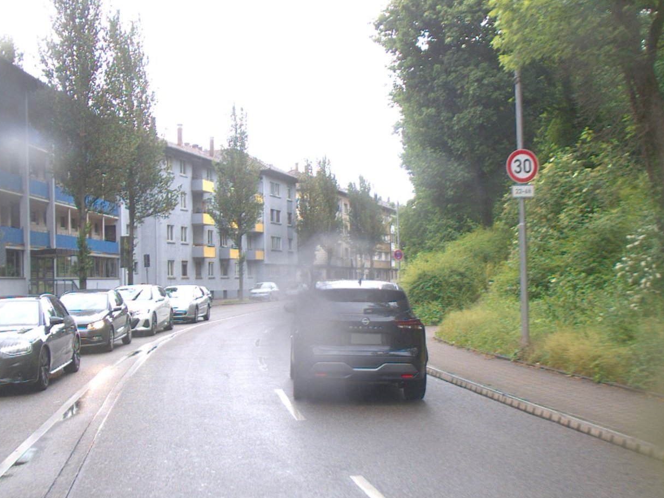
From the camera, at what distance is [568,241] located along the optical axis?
24640mm

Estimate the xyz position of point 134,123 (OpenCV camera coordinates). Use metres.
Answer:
(-9.40, -5.65, 41.60)

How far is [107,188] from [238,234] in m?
29.1

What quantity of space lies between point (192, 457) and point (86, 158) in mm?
34334

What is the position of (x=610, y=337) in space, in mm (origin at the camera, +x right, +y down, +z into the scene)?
(4152, 1258, 13139)

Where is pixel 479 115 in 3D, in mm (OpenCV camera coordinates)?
(6621, -5709, 39816)

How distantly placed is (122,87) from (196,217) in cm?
3342

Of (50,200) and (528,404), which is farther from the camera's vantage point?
(50,200)

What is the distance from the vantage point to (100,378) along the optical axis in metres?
15.1

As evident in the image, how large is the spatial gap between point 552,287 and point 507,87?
1769 cm

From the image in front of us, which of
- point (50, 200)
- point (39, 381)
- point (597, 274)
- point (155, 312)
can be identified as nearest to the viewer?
point (39, 381)

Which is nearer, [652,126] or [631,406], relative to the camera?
[631,406]

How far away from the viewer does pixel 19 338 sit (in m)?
12.7

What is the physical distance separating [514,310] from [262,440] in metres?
12.8

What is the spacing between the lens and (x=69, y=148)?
39.7 meters

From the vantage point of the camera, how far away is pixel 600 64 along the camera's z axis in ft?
52.2

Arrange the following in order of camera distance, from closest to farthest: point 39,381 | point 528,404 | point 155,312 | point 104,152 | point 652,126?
point 528,404, point 39,381, point 652,126, point 155,312, point 104,152

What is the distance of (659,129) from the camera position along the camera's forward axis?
50.9ft

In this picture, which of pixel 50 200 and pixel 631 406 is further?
pixel 50 200

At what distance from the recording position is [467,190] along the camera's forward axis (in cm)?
4250

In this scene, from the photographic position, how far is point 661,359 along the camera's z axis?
11604 millimetres

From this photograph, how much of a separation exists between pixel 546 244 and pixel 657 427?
16.8 metres

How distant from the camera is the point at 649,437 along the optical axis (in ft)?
27.9
